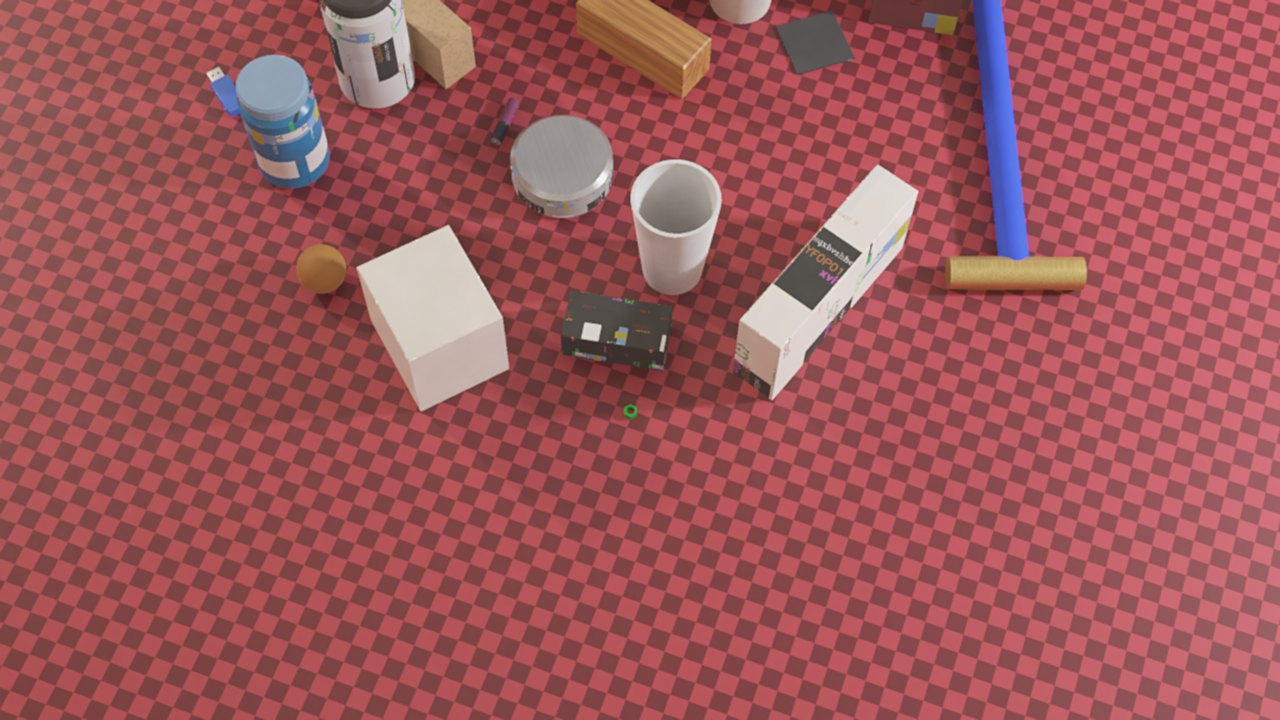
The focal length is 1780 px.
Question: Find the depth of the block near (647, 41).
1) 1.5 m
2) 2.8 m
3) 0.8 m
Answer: 1) 1.5 m

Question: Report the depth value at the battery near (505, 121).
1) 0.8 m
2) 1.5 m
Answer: 2) 1.5 m

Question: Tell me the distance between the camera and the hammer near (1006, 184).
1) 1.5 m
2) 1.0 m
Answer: 1) 1.5 m

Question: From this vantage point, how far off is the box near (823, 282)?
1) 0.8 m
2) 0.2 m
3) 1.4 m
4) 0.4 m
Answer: 3) 1.4 m

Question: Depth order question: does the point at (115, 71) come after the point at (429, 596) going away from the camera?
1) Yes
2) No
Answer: 1) Yes

